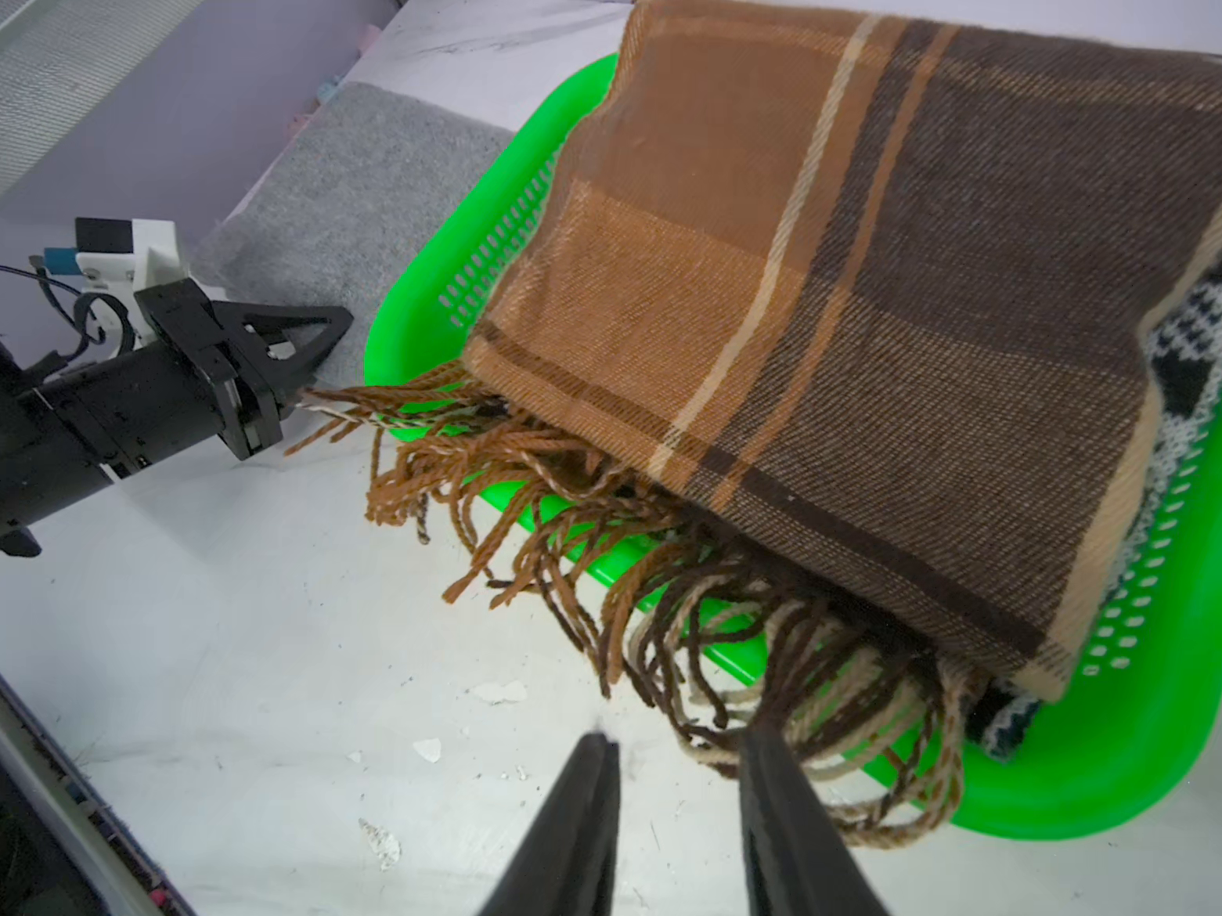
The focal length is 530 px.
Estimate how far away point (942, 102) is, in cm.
20.4
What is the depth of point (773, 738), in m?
0.088
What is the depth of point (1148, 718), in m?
0.161
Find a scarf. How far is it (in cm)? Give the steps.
Pixel: (873, 238)
Edge pixels: (552, 182), (1140, 499)
Size in the image = sqrt((1140 - 552)^2 + (499 - 182)^2) = 668 px
True size ≈ 26.7 cm
Depth = focal length * true size / size in the image = 530 * 26.7 / 668 = 21.2 cm
